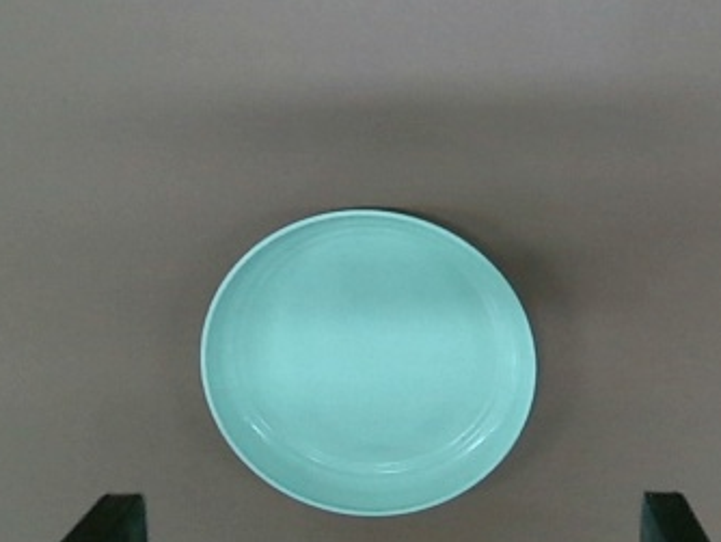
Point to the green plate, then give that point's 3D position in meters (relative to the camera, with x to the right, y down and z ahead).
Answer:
[368,361], at (0.006, 0.055, 0.523)

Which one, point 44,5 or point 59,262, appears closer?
point 44,5

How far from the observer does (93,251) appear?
20.66 inches

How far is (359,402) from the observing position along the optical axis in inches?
20.96

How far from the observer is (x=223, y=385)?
52.4 centimetres

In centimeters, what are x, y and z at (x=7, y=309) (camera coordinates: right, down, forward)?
(-21.6, 2.2, 54.4)

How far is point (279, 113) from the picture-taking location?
483mm

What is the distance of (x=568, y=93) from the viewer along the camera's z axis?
0.459 m

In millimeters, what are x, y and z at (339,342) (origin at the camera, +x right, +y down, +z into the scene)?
(-11, 42, 521)

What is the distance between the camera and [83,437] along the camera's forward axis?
1.869ft

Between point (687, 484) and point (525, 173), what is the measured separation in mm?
233

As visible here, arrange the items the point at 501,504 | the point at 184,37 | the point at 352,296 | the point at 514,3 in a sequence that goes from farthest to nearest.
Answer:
1. the point at 501,504
2. the point at 352,296
3. the point at 184,37
4. the point at 514,3

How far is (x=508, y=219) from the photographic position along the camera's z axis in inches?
19.20

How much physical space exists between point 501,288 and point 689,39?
17.6cm

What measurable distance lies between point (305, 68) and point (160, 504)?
0.304 m

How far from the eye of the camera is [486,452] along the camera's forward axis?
1.693 feet

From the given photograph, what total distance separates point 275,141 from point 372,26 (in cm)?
8.7

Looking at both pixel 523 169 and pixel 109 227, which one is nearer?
pixel 523 169
